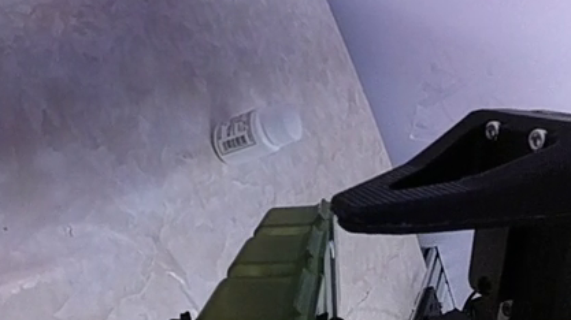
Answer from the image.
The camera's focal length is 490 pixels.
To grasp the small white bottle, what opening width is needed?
About 33mm.
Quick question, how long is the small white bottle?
About 66mm.
